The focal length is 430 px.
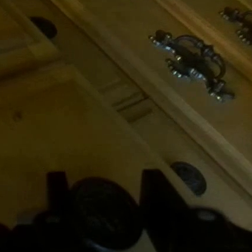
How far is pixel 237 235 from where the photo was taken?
0.414 ft

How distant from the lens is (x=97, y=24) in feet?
1.482

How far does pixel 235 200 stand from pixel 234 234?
9.68 inches

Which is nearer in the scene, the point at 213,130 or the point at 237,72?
the point at 213,130

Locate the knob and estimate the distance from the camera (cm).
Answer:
[106, 214], 15.6 cm

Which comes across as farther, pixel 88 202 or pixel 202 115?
pixel 202 115

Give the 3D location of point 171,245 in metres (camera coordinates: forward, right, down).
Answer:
(0.142, 0.014, 0.038)

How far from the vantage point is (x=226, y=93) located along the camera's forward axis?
452mm

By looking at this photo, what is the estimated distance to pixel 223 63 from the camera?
0.461 m

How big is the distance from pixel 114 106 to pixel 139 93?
3.4cm

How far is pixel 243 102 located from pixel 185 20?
0.128m

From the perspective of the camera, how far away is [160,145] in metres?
0.371

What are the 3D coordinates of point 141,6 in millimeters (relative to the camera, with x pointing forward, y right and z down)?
(515, 16, -136)

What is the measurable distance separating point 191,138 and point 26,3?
0.211 meters

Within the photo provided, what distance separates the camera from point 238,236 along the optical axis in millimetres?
124

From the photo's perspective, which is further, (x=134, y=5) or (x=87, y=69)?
(x=134, y=5)

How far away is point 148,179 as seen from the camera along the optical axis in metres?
0.166

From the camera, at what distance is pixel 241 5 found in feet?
2.049
